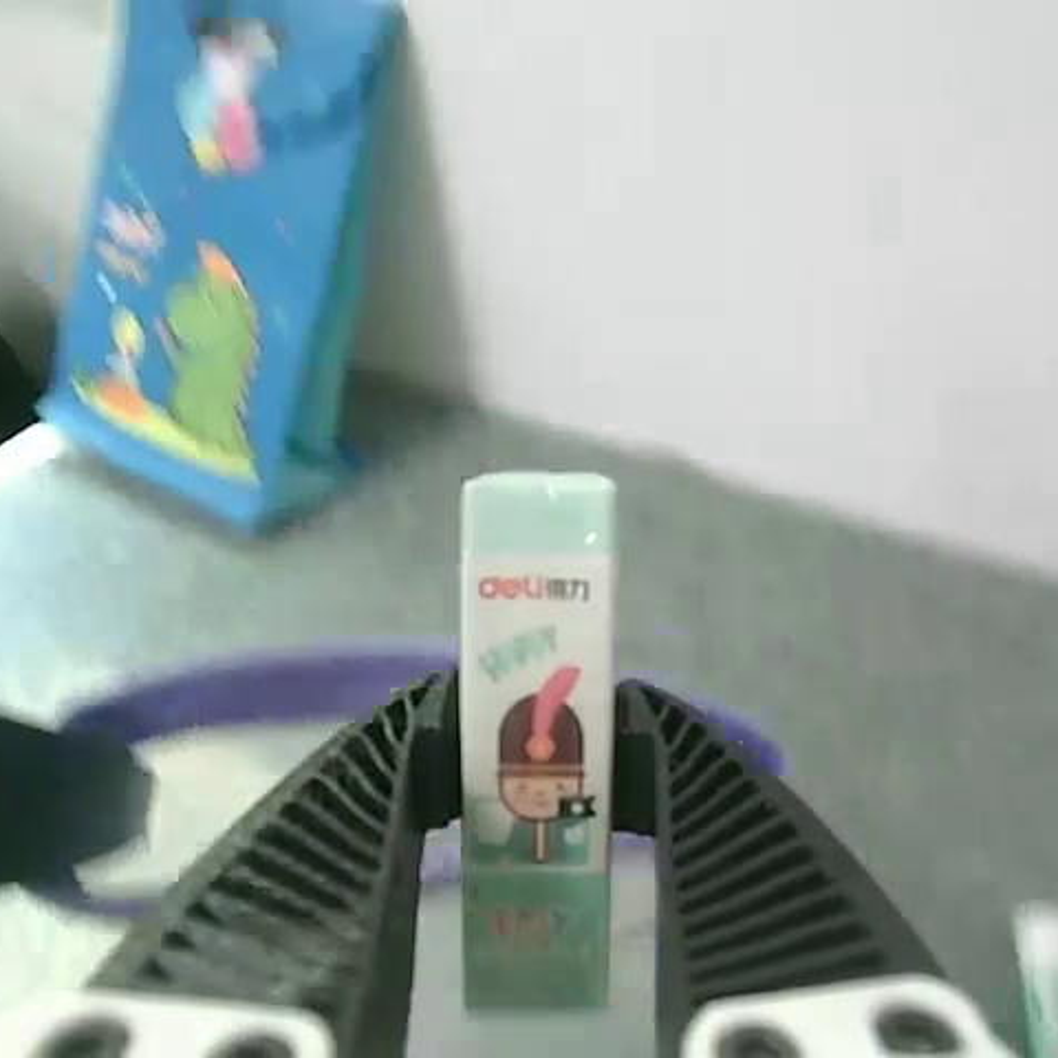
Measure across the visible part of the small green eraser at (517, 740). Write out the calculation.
Physical span ≈ 1.7 cm
Edge pixels: (461, 740), (611, 740)
Span in the image = 611 - 461 = 150 px
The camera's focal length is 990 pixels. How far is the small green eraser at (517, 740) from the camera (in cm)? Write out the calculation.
Depth = focal length × physical span / span in the image = 990 × 1.7 / 150 = 11.2 cm
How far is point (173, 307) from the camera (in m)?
0.545
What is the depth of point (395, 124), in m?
0.519
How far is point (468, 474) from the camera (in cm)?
55.0
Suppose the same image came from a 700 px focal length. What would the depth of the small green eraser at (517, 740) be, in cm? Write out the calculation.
Depth = focal length × physical span / span in the image = 700 × 1.7 / 150 = 7.9 cm
